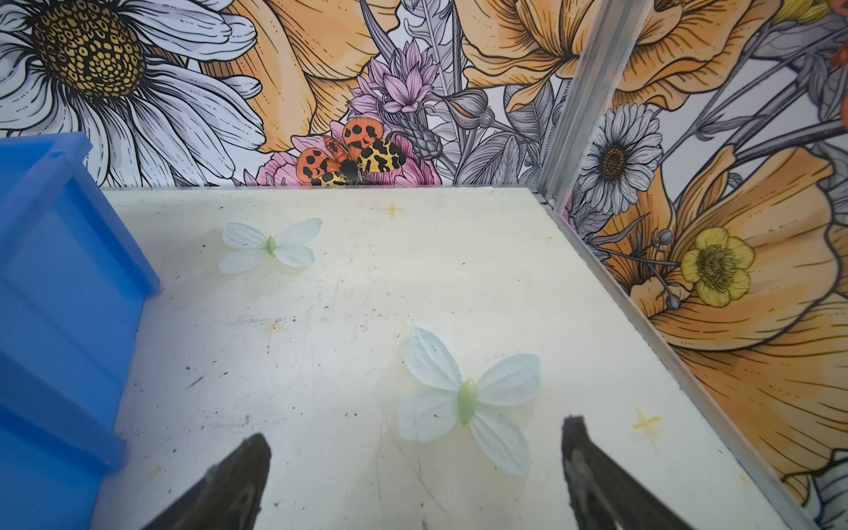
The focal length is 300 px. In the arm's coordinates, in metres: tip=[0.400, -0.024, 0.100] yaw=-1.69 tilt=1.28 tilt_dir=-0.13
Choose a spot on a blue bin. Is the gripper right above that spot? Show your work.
Blue bin: pixel (77, 277)
Where the gripper would land: (405, 517)
Error right in the picture ≈ -0.199 m
Error up in the picture ≈ 0.096 m
Picture right, in the arm's axes = (cos(yaw), sin(yaw)) = (cos(-1.69), sin(-1.69)) = (-0.119, -0.993)
Picture up, in the arm's axes = (-sin(yaw), cos(yaw)) = (0.993, -0.119)
Move = error right × picture right + error up × picture up = -0.199 × (-0.119, -0.993) + 0.096 × (0.993, -0.119) = (0.119, 0.186) m
Target = tip + move = (0.400, -0.024) + (0.119, 0.186) = (0.519, 0.162) m
Length of the move = √(0.119² + 0.186²) = 0.221 m
Lined up (within 0.02 m)? 0.221 ≥ 0.02, so no
